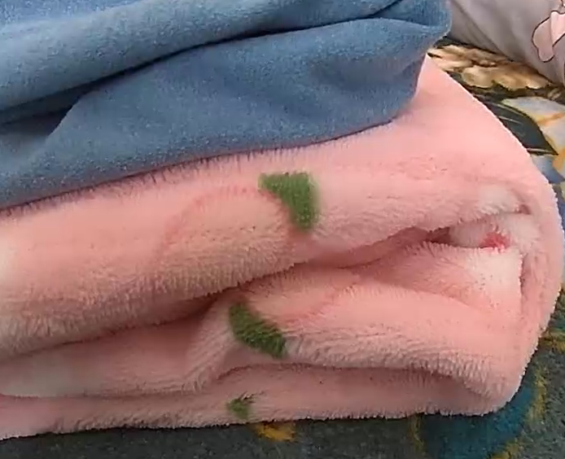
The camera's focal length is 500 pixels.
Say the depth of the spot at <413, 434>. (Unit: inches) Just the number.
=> 4.5
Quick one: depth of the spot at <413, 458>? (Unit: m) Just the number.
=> 0.108
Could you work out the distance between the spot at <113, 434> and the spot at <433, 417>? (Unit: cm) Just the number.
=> 8.5
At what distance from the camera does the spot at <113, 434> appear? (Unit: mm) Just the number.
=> 121
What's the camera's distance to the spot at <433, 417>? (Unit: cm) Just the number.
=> 11.7
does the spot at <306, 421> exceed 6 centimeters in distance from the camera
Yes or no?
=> Yes
